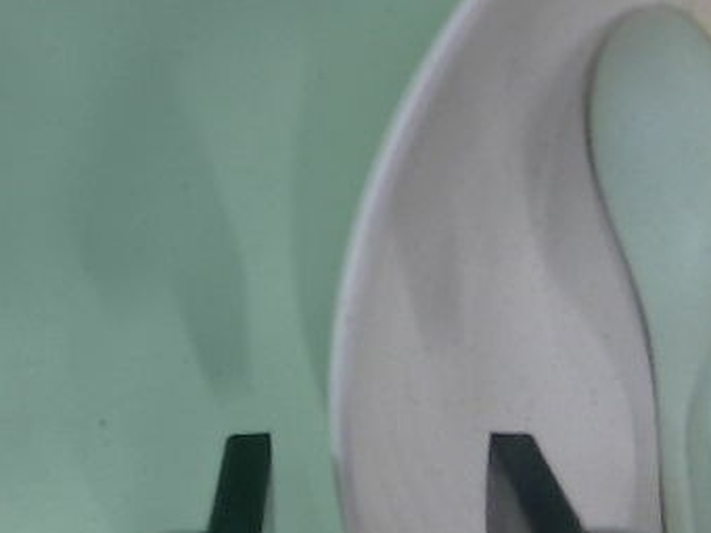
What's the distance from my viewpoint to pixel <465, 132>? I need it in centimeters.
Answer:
about 17.0cm
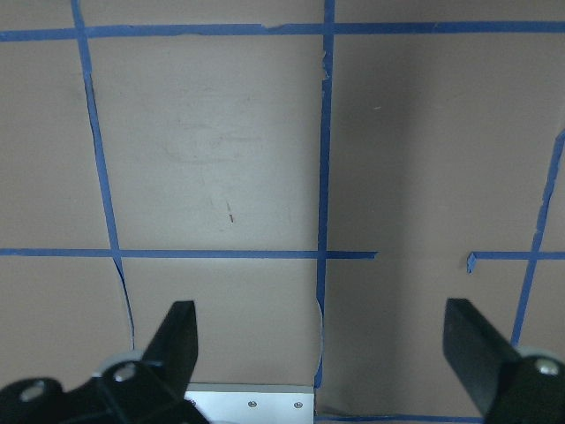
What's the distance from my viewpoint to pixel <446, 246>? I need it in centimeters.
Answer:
about 46.5cm
